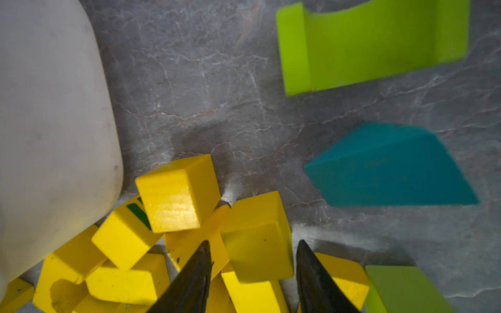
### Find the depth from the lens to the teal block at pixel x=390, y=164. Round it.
7 cm

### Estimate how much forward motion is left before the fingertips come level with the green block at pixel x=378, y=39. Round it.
2 cm

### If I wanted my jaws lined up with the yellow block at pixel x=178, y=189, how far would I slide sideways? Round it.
left: 4 cm

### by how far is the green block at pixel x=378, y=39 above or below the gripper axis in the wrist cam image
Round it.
up: 9 cm

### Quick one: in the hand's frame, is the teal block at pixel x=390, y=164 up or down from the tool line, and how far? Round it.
up: 5 cm

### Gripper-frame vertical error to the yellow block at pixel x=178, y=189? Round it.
up: 4 cm

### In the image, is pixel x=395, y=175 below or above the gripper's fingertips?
above

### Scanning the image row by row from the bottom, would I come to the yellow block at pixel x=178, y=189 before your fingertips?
no

